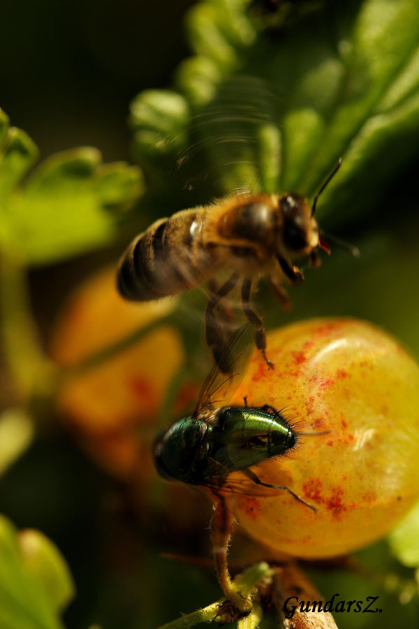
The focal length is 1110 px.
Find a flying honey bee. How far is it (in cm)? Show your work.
Location: (224, 249)
Opposite edges: (117, 283), (318, 228)
Apparent span = sqrt((318 - 117)**2 + (283 - 228)**2) = 208 px
Physical span ~ 1.4 cm
Distance = focal length * physical span / apparent span = 1110 * 1.4 / 208 = 7.5 cm
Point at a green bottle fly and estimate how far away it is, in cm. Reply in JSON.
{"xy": [225, 437], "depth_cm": 6.5}
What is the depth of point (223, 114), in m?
0.082
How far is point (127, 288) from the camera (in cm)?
7.8
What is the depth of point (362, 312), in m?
0.090
